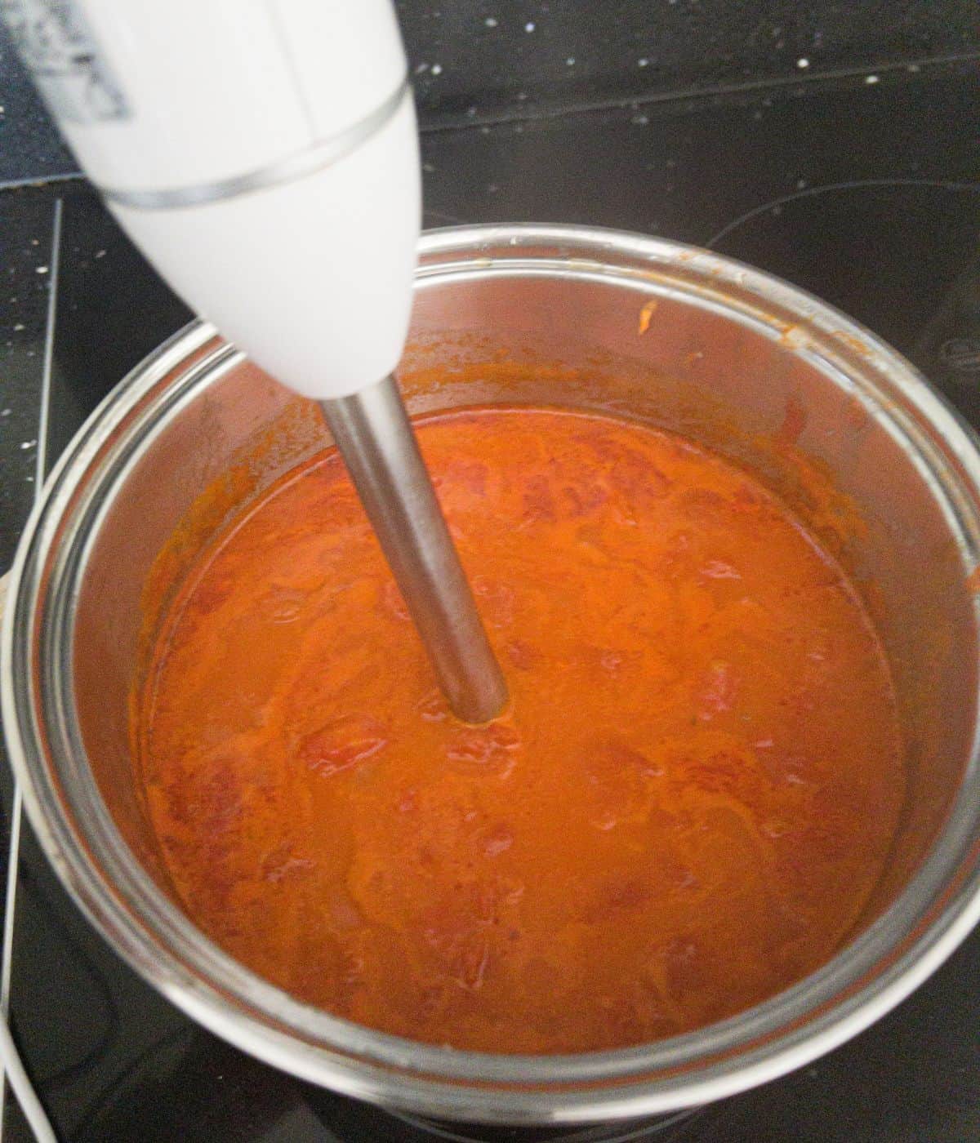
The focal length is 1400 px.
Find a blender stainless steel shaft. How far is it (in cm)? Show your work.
Pixel: (416, 544)
Edges: (354, 393), (488, 719)
Span in pixels = √((488 − 354)² + (719 − 393)²) = 352 px
Actual span ≈ 11.0 cm
Depth = focal length × actual span / span in pixels = 1400 × 11.0 / 352 = 43.8 cm
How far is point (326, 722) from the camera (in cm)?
54.7
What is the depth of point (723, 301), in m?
0.549
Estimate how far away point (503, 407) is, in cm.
64.5
